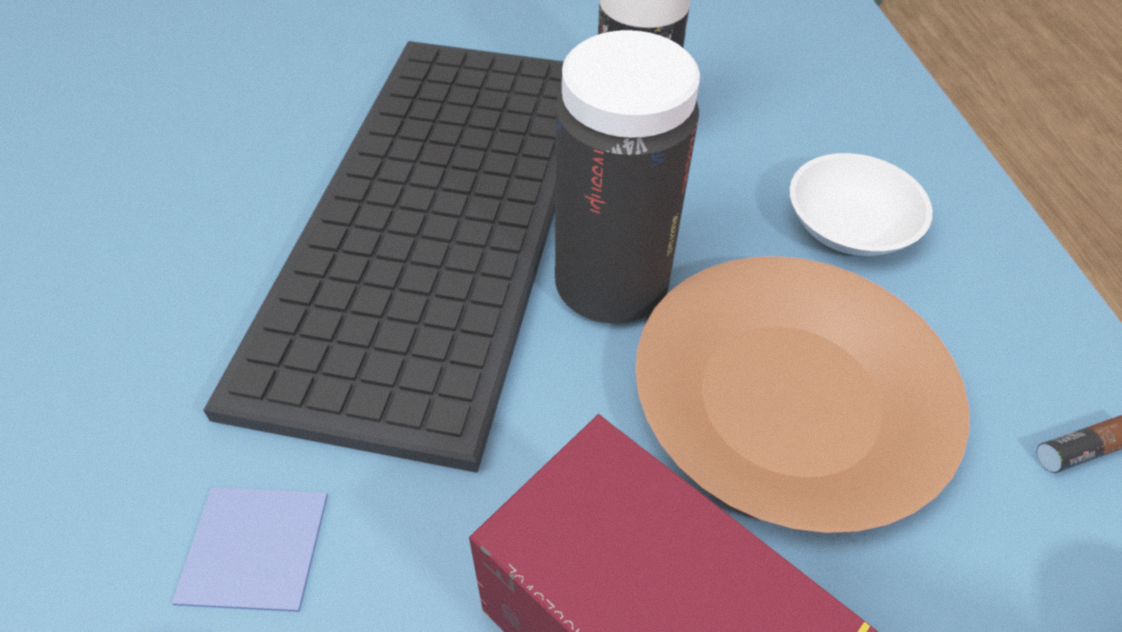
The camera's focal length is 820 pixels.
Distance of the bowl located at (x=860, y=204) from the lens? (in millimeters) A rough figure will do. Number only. 479
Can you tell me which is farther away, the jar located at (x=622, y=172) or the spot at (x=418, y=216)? spot at (x=418, y=216)
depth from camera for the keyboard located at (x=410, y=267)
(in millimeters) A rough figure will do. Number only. 427
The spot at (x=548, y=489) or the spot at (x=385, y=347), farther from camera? spot at (x=385, y=347)
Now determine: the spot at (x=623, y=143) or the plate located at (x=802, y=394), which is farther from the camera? plate located at (x=802, y=394)
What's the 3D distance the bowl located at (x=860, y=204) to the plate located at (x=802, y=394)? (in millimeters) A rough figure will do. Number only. 144
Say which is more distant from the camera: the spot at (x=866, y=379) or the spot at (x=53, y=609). spot at (x=866, y=379)
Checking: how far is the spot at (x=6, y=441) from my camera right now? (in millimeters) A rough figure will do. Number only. 380
